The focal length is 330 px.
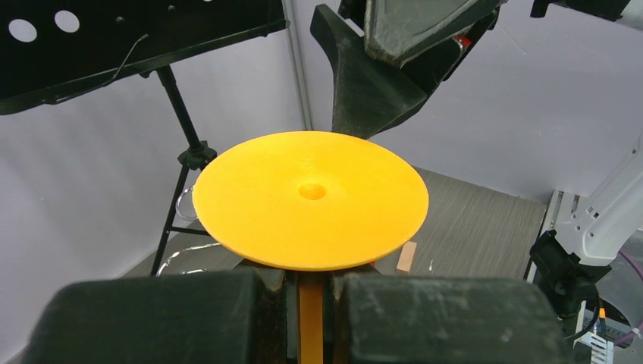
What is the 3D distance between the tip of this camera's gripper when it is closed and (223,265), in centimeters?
62.3

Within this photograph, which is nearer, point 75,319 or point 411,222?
point 75,319

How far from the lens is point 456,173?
87.4 centimetres

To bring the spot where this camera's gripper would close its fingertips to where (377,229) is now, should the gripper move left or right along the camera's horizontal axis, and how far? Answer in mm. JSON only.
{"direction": "right", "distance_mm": 19}

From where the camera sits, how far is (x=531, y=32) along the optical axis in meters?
0.61

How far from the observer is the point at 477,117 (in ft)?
2.49

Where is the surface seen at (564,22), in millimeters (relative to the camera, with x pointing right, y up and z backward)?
(430, 284, -573)

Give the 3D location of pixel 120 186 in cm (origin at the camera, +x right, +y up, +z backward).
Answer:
(-42.7, -0.7, -68.9)

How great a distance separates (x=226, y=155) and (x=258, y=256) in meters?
0.05

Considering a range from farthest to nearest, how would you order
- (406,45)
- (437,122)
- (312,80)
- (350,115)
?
1. (312,80)
2. (437,122)
3. (350,115)
4. (406,45)

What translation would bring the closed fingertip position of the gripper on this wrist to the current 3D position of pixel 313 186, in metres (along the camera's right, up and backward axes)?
(0.001, 0.017, 0.040)

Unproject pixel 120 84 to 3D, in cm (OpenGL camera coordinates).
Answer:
(-39.2, 19.1, -63.2)

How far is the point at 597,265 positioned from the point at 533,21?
1.441ft

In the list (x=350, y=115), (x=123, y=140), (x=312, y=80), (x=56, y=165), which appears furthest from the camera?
(x=312, y=80)

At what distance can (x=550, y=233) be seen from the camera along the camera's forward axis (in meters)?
0.49

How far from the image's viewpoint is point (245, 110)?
2.953 feet

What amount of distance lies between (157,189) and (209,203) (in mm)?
749

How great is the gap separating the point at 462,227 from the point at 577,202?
26.7cm

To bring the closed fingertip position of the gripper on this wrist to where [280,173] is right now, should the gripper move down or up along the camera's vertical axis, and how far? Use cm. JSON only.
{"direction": "up", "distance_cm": 2.2}

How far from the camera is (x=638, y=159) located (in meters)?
0.38

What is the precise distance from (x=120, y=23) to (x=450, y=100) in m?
0.67

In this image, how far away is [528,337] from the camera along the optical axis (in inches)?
1.21

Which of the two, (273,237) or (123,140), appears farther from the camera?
(123,140)

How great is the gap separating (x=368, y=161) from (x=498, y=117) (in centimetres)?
73.4

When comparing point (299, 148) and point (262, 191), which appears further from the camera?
point (299, 148)

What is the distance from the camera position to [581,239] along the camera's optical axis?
0.44m

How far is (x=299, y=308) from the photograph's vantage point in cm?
8.7
